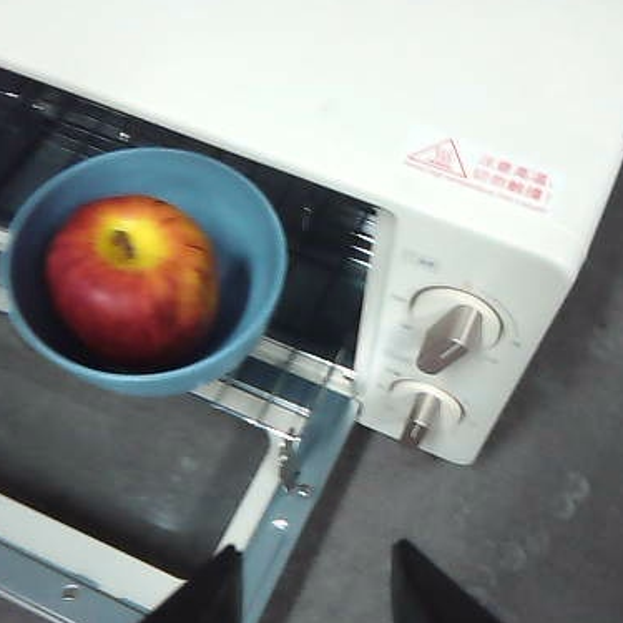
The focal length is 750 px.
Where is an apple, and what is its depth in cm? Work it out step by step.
Pixel: (133, 278)
Edges: (51, 303), (214, 255)
Apparent size = √((214 - 51)² + (303 - 255)²) = 170 px
Physical size ≈ 7.2 cm
Depth = focal length · physical size / apparent size = 750 · 7.2 / 170 = 31.8 cm
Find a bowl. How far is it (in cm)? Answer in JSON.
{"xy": [243, 243], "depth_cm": 35.6}
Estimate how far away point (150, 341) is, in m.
0.318
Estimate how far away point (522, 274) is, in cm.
25.1
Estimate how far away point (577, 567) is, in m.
0.401
